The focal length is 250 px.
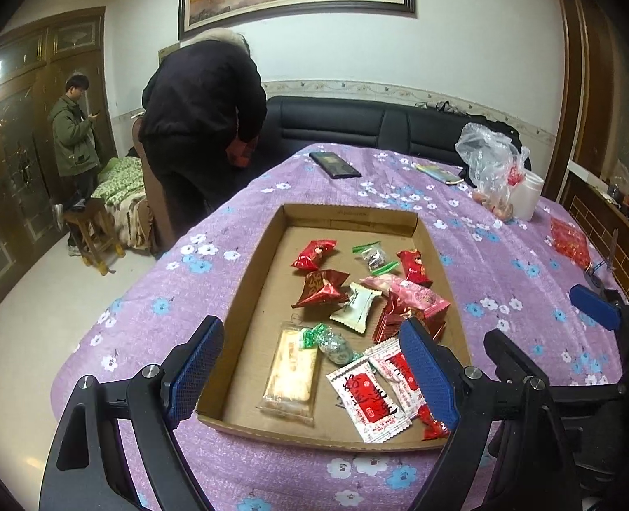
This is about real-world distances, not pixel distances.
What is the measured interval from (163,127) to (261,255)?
762 mm

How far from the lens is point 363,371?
191mm

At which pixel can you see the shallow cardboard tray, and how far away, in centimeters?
(249, 275), 25.5 centimeters

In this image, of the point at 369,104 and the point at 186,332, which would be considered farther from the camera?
the point at 369,104

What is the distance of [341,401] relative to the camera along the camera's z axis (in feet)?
0.593

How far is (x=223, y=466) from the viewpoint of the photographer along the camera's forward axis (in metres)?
0.130

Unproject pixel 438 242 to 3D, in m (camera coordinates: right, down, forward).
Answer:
(0.192, -0.020, 0.360)

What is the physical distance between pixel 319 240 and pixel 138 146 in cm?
125.6

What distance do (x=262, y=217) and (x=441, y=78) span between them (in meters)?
1.677

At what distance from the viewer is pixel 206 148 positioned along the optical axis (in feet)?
2.696

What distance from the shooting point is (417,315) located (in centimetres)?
21.5

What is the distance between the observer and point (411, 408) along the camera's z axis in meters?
0.165

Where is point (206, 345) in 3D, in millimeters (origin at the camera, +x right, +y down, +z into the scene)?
(-43, 36, 89)

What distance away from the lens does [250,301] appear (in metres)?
0.248

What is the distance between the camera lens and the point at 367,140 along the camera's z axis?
1.406 metres

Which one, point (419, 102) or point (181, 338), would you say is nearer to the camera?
point (181, 338)

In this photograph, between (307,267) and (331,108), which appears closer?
(307,267)

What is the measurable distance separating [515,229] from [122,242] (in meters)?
2.109
